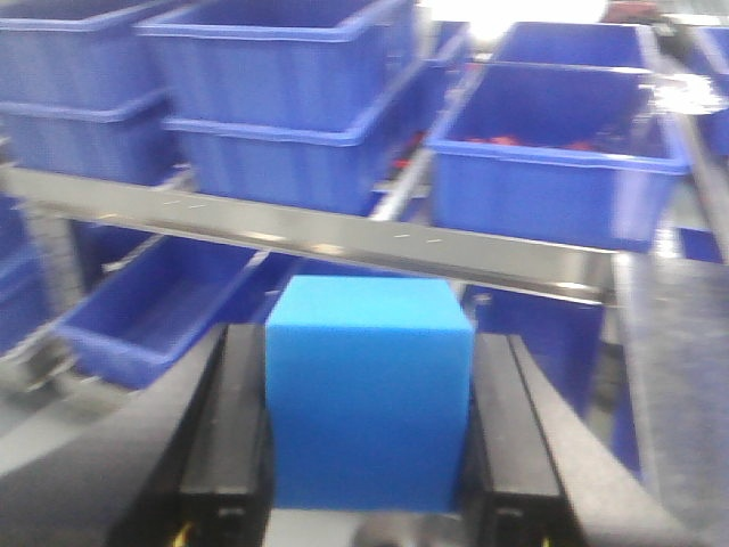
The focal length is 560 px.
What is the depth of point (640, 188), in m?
0.78
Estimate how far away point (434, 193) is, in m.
0.91
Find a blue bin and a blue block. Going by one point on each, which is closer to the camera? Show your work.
Blue bin: pixel (547, 171), depth ≈ 81.4 cm
Blue block: pixel (370, 393), depth ≈ 9.5 cm
Compare the depths: 9.5 < 81.4
Closer to the camera: blue block
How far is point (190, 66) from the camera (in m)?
0.91
